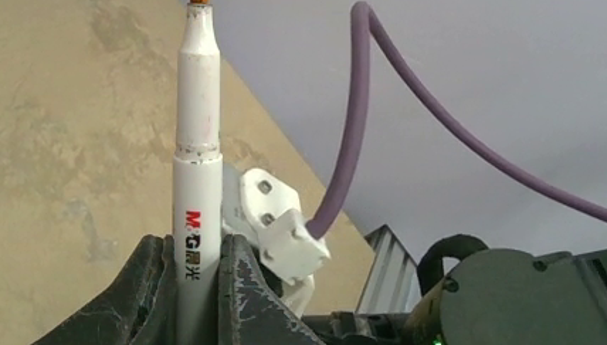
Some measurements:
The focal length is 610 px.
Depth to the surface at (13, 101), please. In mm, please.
464
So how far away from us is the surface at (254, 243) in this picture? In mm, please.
221
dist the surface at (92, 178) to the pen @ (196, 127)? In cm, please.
41.0
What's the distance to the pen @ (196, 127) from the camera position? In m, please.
0.114
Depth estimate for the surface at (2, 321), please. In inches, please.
14.8
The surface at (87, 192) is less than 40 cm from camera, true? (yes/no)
no
